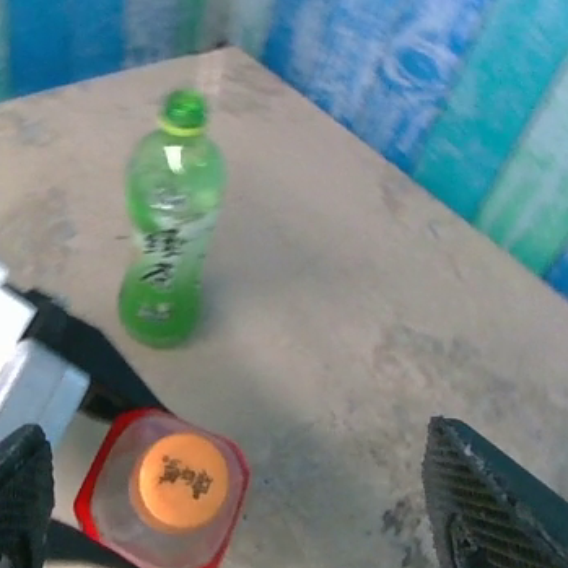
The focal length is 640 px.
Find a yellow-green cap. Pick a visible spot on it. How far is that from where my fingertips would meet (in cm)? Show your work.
Where the fingertips would meet: at (239, 454), depth ≈ 9.6 cm
Yellow-green cap: at (184, 117), depth ≈ 39.0 cm
Ahead = object depth - fingertip depth = 39.0 - 9.6 = 29.4 cm
Right of the fingertips ≈ -2.9 cm
Down from the fingertips ≈ -10.5 cm
Distance = sqrt(ahead^2 + right^2 + down^2) = sqrt(29.4^2 + (-2.9)^2 + (-10.5)^2) = 31.4 cm
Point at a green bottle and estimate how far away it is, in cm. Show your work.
Pixel: (176, 174)
Edge pixels: (129, 215), (214, 221)
Apparent size = sqrt((214 - 129)^2 + (221 - 215)^2) = 85 px
Physical size ≈ 5.7 cm
Depth = focal length * physical size / apparent size = 640 * 5.7 / 85 = 42.9 cm
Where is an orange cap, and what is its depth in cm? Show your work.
Pixel: (181, 489)
Edge pixels: (180, 433), (180, 531)
Apparent size = 531 - 433 = 98 px
Physical size ≈ 2.8 cm
Depth = focal length * physical size / apparent size = 640 * 2.8 / 98 = 18.3 cm
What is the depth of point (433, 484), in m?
0.09
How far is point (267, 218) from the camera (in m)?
0.66
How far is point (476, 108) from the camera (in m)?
0.67
